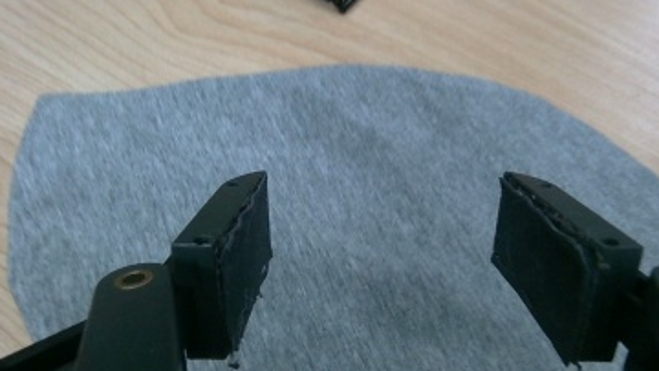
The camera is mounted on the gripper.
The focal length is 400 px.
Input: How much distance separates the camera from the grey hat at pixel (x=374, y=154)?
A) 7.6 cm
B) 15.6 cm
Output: B)
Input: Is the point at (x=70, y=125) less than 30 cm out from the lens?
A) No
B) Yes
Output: B)
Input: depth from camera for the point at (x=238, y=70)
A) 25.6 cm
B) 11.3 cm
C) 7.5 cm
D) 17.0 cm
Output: D)
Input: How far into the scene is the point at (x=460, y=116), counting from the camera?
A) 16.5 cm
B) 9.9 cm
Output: A)
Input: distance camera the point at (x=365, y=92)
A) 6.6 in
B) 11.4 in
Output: A)
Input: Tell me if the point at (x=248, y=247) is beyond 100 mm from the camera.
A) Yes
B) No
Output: B)
